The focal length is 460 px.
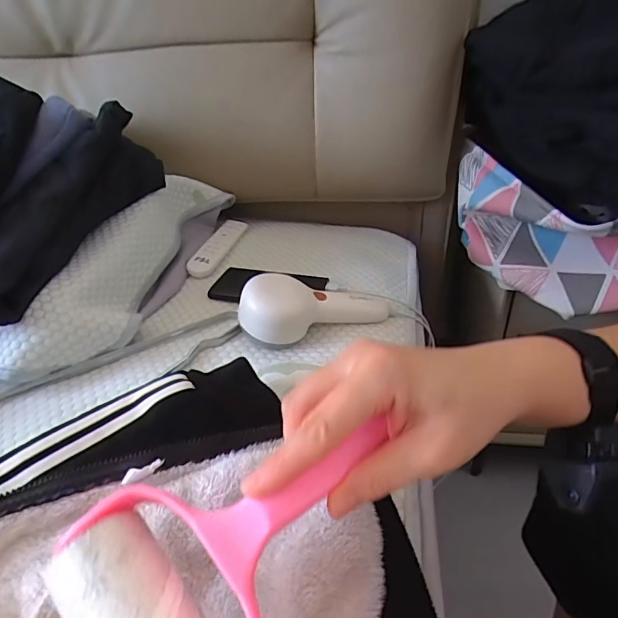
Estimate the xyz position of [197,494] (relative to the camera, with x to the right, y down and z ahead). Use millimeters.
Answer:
(-72, 121, 301)

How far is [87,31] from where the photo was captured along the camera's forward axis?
2.237ft

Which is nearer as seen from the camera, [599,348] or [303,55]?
[599,348]

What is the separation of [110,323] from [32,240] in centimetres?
11.9

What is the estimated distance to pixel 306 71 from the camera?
671 mm

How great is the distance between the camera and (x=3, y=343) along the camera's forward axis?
18.02 inches

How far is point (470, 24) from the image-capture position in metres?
0.530

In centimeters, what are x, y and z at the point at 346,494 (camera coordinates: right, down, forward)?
(1.8, 9.0, 22.4)

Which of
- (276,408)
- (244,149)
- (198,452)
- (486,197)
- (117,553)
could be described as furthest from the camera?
(244,149)

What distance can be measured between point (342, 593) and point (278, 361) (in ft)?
0.809

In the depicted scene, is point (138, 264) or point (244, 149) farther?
point (244, 149)

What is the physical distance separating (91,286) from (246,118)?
43.8cm

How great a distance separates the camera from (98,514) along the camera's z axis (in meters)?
0.222

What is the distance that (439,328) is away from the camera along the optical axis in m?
1.156

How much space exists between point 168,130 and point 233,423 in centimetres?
65.9

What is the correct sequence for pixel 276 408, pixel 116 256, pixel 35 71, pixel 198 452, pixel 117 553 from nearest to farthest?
pixel 117 553 → pixel 198 452 → pixel 276 408 → pixel 116 256 → pixel 35 71

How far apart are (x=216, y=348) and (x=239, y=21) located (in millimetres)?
568

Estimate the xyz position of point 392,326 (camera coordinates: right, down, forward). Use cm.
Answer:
(9.8, 2.1, 54.2)

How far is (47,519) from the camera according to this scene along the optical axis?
29.7 cm

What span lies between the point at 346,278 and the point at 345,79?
12.42 inches

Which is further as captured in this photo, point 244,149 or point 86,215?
point 244,149

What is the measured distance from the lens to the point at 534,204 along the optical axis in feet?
1.877

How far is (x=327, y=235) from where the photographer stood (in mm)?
722
